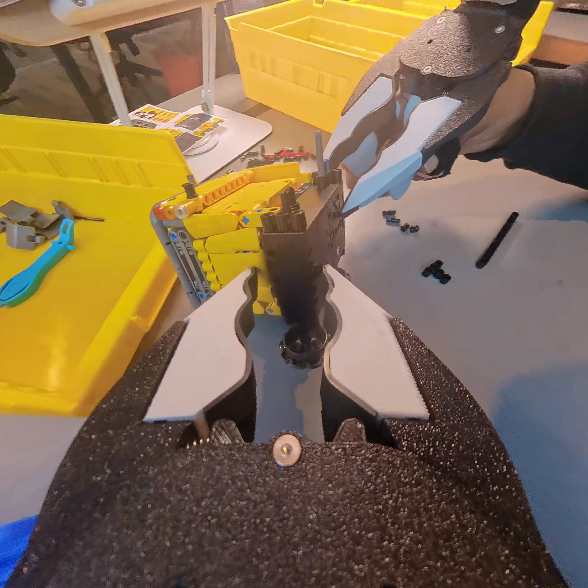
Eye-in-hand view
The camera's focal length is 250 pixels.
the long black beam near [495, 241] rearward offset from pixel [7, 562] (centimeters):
16.0
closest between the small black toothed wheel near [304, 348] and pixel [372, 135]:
small black toothed wheel near [304, 348]
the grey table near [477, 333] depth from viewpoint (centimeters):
22.0
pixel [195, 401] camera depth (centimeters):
6.5
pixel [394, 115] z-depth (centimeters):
20.7
